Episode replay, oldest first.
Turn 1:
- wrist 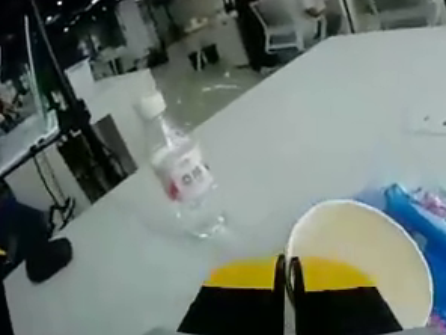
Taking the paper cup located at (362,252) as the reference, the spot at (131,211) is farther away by fifteen inches.
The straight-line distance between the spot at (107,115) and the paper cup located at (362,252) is seventy-nine inches.
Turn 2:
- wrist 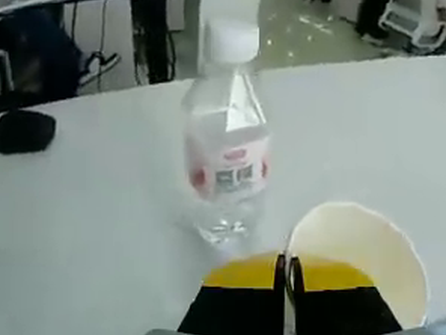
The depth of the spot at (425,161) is fourteen inches.
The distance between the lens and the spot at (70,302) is nine inches.
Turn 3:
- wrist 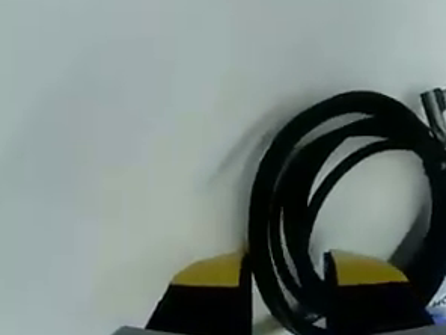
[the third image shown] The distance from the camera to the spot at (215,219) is five inches.
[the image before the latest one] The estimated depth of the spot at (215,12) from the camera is sixty-nine inches.
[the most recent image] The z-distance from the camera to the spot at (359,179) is five inches.
